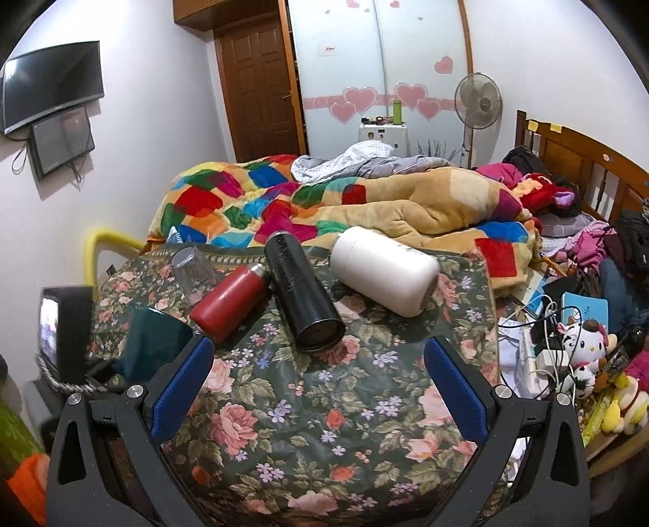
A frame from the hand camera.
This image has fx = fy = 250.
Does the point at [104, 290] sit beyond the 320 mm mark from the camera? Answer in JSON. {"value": true}
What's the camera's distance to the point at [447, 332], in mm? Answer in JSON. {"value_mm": 282}
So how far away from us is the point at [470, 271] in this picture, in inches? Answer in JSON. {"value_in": 15.8}
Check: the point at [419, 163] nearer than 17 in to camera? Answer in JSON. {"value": false}
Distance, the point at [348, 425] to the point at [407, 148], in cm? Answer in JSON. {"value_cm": 182.8}
